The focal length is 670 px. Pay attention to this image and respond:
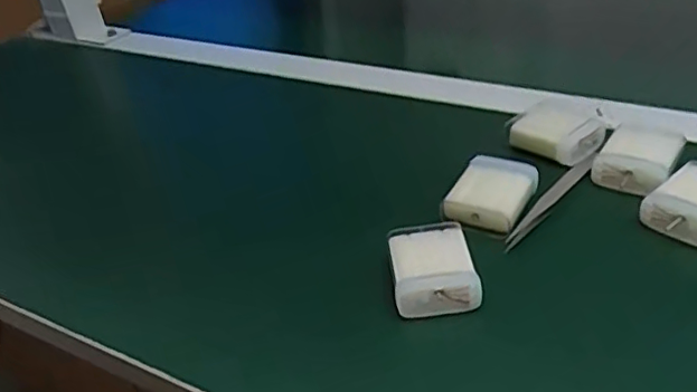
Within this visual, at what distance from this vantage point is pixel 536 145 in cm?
44.8

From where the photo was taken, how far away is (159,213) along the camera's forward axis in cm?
91.4

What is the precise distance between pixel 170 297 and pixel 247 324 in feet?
0.431

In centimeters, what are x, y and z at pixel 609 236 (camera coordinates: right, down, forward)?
(14.9, 2.3, 37.6)

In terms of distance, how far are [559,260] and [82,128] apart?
0.610m

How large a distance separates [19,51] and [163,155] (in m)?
0.189

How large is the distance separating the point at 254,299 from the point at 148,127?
329mm

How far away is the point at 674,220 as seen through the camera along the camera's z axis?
1.147ft

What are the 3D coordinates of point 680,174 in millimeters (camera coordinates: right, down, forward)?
(187, -12, 370)

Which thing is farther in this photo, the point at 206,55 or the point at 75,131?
the point at 75,131

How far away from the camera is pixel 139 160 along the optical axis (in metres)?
0.838

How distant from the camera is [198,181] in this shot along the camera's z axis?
2.747ft

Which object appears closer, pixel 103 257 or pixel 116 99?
pixel 116 99

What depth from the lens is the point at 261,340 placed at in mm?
988

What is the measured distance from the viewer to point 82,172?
873 mm

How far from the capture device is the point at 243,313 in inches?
40.01

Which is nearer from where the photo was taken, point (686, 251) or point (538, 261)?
point (686, 251)

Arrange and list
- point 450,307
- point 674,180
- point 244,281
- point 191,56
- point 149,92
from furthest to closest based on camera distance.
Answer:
point 244,281 > point 149,92 > point 191,56 > point 674,180 > point 450,307

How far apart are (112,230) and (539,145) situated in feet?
2.329

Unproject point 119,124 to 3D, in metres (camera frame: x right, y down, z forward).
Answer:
(-0.268, -0.083, 0.790)

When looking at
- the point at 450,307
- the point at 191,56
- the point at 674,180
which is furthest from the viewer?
the point at 191,56

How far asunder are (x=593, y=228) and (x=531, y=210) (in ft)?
0.132

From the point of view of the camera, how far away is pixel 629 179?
0.390m
